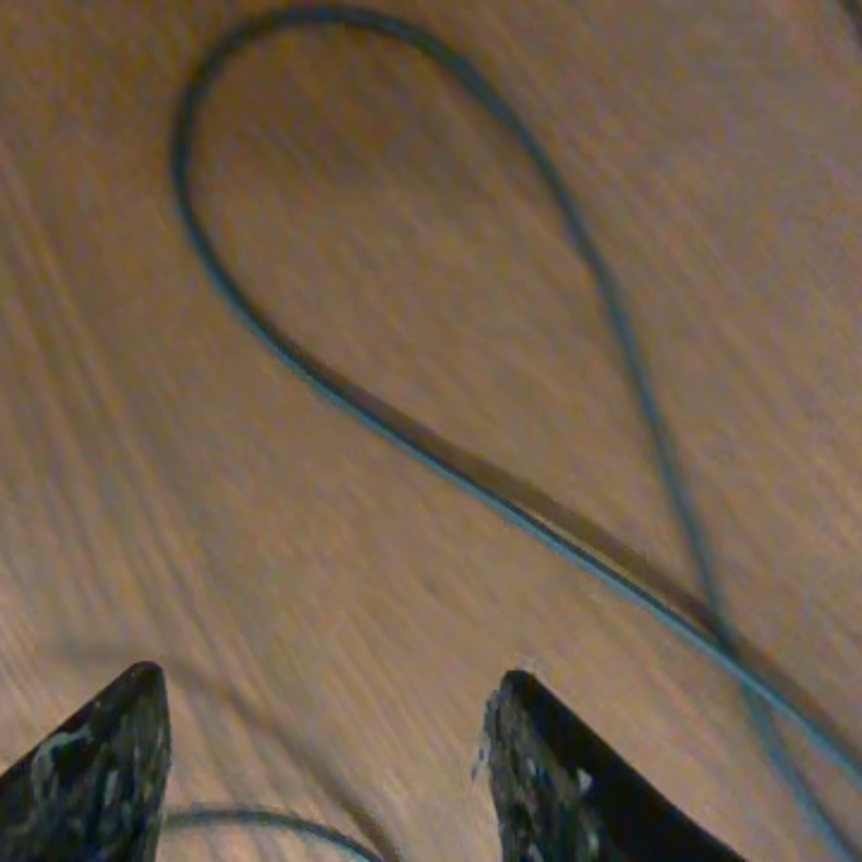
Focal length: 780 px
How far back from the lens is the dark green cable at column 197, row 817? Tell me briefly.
Roughly 19.7 cm from the viewpoint.
